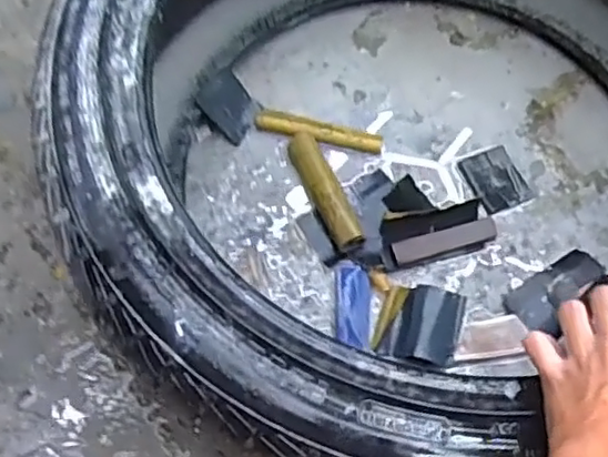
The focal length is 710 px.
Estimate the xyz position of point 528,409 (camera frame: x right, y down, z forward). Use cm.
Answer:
(14.2, 11.5, 44.3)

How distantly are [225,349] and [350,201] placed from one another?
13.68 inches

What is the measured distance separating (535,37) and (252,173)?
0.393m

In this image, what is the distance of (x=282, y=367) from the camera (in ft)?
1.448

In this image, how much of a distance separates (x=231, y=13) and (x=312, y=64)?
0.375 ft

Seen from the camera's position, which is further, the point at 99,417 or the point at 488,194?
the point at 488,194

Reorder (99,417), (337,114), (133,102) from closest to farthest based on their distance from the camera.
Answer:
(133,102), (99,417), (337,114)

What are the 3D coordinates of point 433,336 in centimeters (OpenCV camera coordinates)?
(12.6, 10.5, 68.2)

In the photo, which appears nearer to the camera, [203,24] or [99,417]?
[99,417]

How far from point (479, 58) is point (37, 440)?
64.0 centimetres

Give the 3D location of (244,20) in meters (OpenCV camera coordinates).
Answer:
(-0.070, -0.248, 0.849)

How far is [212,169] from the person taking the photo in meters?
0.791

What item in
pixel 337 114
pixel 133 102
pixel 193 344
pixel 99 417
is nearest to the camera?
pixel 193 344

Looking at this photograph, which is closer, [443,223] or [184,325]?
[184,325]

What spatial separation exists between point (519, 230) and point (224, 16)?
0.426m

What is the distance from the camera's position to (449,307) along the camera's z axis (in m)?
0.692

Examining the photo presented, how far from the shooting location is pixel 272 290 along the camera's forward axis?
0.723 meters

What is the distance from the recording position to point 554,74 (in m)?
0.841

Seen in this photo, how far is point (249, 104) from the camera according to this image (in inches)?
31.87

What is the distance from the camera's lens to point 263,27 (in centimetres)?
82.1

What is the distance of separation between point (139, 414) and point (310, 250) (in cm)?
23.3

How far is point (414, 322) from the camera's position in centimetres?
68.5

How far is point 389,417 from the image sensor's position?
0.431 meters
